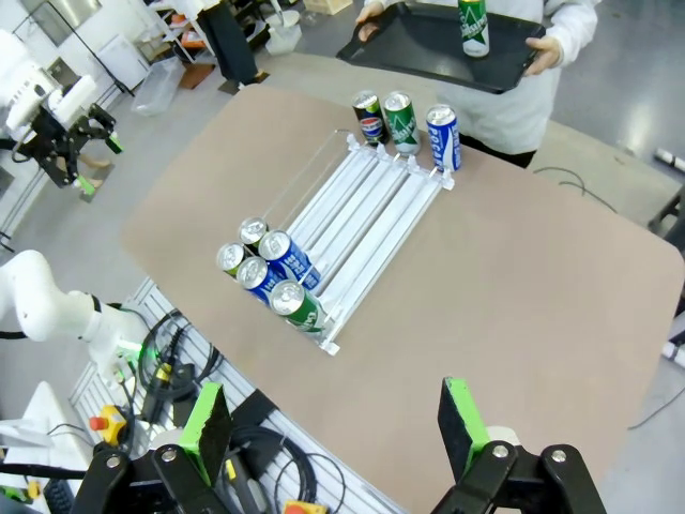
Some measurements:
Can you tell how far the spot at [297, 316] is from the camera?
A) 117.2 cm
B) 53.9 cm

B

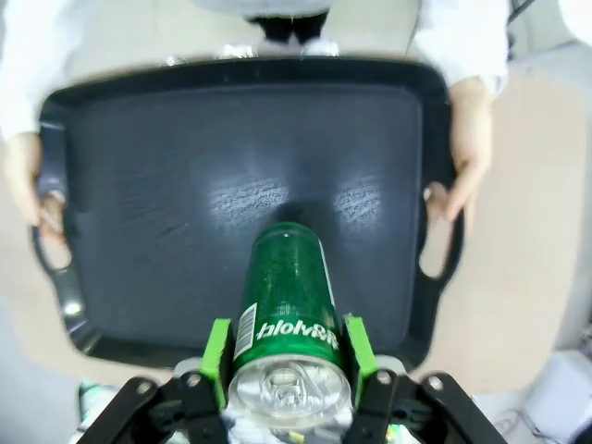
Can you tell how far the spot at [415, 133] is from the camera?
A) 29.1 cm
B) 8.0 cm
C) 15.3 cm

A

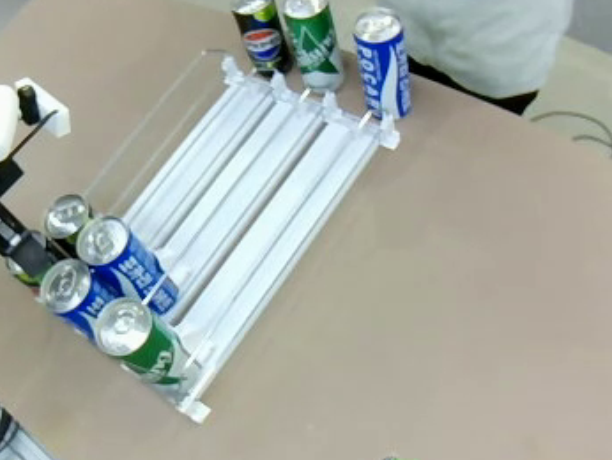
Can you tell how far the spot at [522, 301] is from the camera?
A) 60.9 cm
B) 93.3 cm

A

